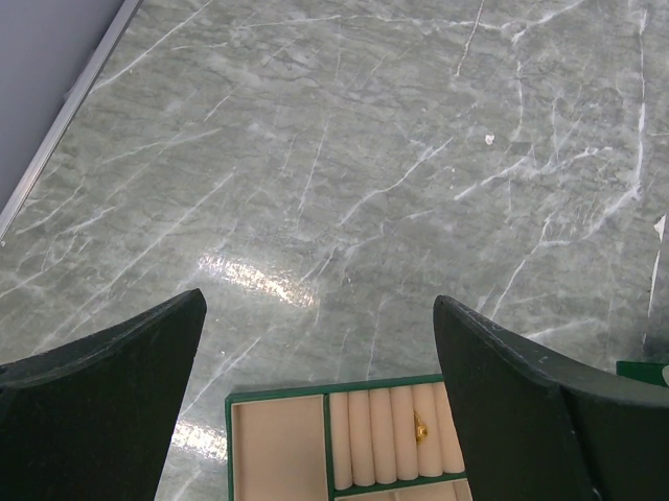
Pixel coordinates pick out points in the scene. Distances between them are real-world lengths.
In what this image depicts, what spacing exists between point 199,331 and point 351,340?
181 millimetres

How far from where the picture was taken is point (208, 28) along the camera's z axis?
350 millimetres

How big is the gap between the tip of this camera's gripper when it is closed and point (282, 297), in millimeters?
167

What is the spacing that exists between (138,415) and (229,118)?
0.282 metres

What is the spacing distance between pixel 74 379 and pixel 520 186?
363mm

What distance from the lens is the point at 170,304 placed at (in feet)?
0.415

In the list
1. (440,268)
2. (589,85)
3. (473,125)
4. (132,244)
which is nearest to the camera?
(132,244)

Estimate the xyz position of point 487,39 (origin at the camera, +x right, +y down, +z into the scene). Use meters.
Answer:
(0.147, -0.204, 0.386)

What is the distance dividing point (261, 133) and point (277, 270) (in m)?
0.116

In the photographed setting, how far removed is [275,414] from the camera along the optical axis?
0.294 metres

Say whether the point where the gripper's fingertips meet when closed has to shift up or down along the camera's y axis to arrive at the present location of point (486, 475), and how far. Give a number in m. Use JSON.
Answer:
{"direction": "down", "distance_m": 0.036}

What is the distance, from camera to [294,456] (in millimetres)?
290

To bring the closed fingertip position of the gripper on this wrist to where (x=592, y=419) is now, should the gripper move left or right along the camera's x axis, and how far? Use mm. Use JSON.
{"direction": "right", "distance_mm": 43}

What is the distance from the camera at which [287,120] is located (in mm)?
342

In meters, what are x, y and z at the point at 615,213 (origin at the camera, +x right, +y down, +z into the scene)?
(0.255, -0.036, 0.366)

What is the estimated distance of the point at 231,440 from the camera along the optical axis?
0.283 meters

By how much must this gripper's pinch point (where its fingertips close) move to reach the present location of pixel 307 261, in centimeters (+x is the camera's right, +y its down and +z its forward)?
(-1.4, -1.1, 17.1)

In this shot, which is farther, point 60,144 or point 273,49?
point 273,49

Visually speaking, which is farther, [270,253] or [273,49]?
[273,49]

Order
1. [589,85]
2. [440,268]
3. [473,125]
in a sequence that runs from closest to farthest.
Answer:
[440,268], [473,125], [589,85]

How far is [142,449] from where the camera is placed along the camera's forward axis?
0.104m

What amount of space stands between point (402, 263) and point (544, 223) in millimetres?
134

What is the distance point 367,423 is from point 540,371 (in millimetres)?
224

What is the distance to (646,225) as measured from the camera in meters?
0.367

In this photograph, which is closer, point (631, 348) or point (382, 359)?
point (382, 359)

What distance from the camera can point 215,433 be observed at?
11.29 inches

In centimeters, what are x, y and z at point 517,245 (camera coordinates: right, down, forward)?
(15.7, -0.6, 34.7)
